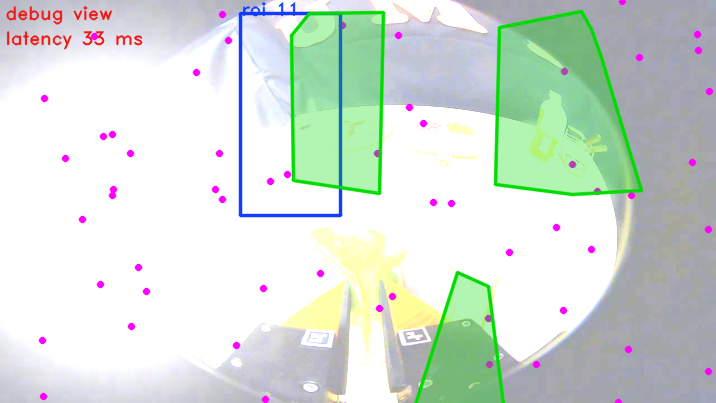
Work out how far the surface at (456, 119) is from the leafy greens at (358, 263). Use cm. 43.6 centimetres
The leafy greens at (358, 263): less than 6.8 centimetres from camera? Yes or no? no
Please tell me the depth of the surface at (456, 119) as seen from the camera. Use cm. 35.8 centimetres
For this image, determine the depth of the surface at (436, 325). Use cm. 6.6 centimetres
